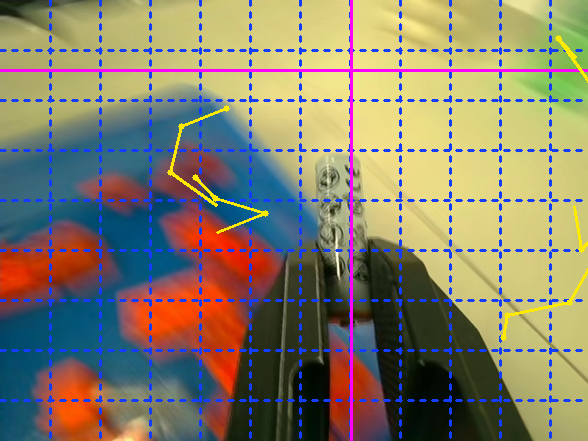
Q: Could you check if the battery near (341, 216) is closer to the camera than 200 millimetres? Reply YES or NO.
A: YES
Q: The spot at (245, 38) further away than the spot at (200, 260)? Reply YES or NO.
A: YES
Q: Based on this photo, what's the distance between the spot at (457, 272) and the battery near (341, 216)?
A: about 181 millimetres
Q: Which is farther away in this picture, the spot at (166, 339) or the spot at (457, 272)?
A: the spot at (457, 272)
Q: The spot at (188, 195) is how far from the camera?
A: about 254 millimetres
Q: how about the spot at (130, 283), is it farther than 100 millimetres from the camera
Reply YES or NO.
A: YES
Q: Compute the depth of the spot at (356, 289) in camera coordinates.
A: about 87 millimetres
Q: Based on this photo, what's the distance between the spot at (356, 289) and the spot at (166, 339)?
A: about 141 millimetres
